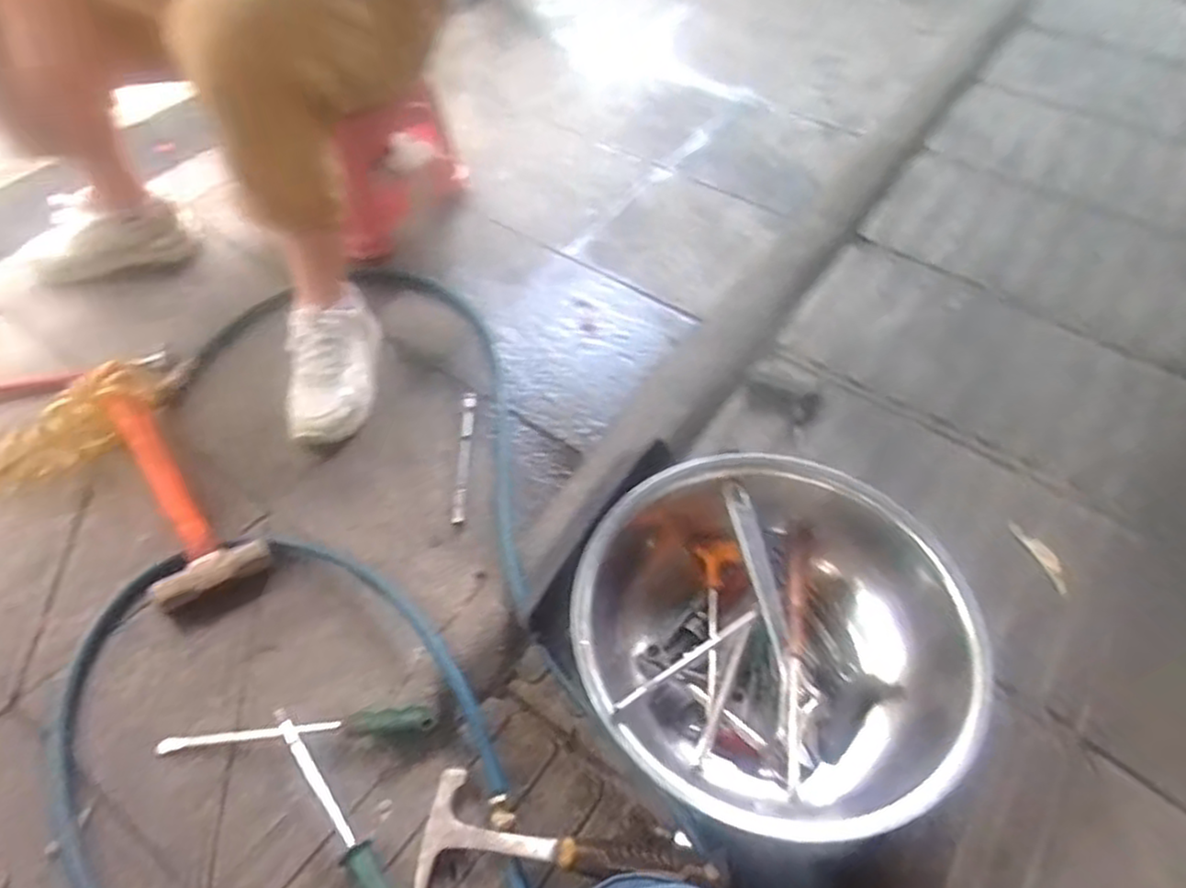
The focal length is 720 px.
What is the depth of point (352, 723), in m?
0.681
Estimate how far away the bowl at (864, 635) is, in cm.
73.3
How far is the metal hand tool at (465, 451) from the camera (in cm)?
94.0
